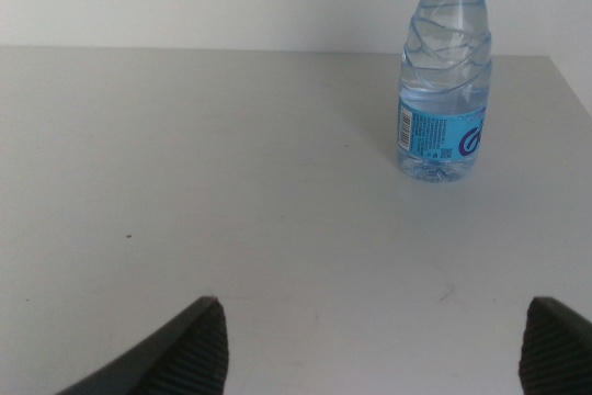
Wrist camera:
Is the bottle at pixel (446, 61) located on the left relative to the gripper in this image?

Nope

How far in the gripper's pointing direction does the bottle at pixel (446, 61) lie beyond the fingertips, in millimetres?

242 millimetres

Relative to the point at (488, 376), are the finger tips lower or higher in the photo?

Higher

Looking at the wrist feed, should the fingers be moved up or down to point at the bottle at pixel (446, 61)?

Up

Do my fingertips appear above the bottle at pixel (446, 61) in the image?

Nope

